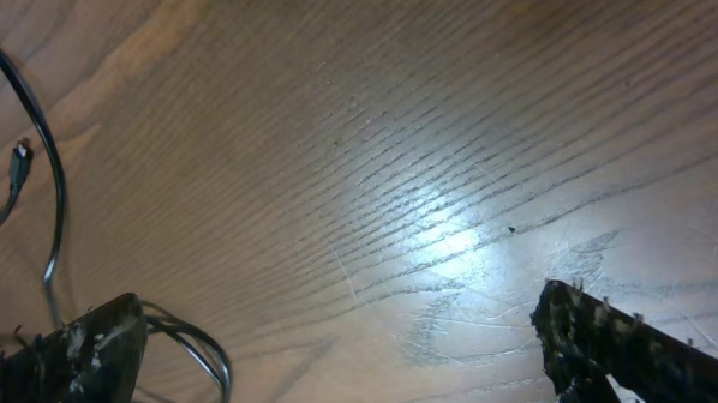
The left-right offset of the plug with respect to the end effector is 19 cm left.
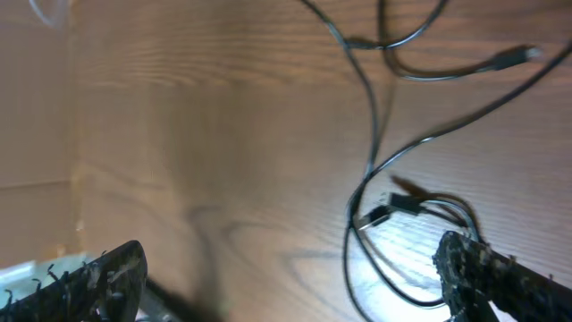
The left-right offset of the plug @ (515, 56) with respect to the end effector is 17 cm right.
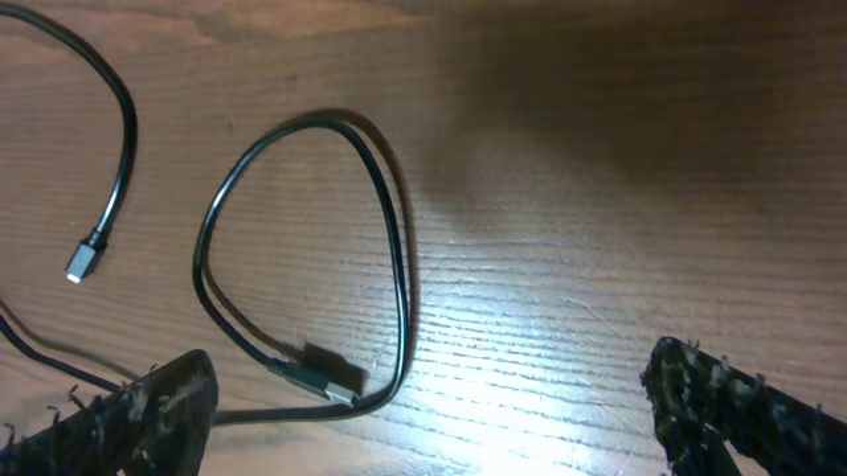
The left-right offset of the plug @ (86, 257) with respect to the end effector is 17 cm left.
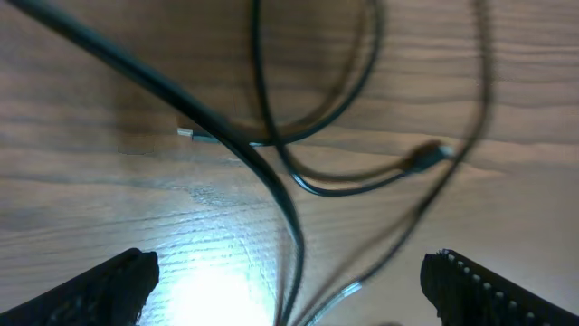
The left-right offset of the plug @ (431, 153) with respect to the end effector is 9 cm right.
